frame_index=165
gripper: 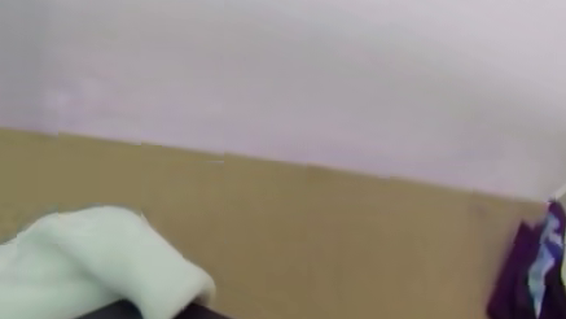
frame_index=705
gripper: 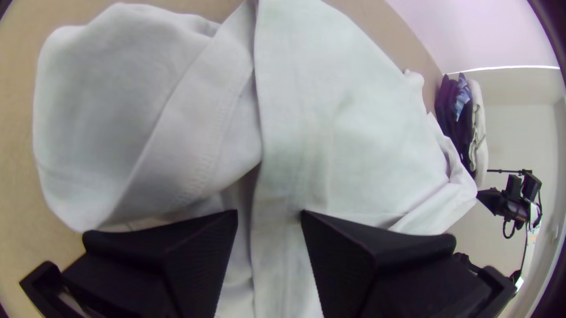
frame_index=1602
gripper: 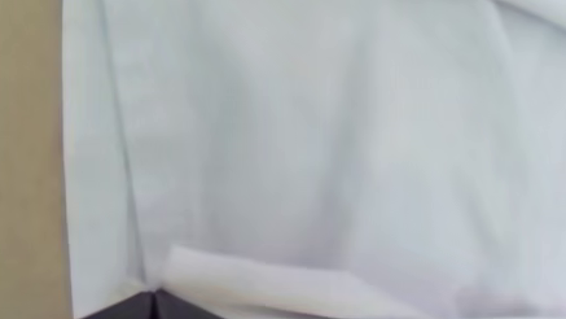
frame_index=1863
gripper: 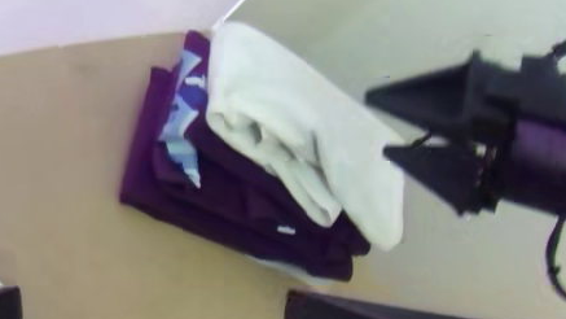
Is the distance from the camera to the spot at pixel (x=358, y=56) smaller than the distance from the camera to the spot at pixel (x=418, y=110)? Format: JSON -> {"result": false}
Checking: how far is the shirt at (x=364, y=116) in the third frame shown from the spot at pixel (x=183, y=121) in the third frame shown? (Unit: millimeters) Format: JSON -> {"result_mm": 90}
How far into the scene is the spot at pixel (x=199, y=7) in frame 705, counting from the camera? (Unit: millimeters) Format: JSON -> {"result_mm": 99}
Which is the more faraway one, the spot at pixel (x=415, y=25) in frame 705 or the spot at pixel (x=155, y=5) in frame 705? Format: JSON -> {"result": "spot at pixel (x=415, y=25) in frame 705"}
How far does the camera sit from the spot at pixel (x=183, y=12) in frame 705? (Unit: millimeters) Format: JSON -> {"result_mm": 94}
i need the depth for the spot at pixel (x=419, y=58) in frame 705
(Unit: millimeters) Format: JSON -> {"result_mm": 330}
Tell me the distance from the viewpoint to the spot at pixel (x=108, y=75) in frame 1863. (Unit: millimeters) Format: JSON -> {"result_mm": 505}
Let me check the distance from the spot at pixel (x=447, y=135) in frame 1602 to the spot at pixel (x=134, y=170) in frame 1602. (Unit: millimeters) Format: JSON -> {"result_mm": 169}
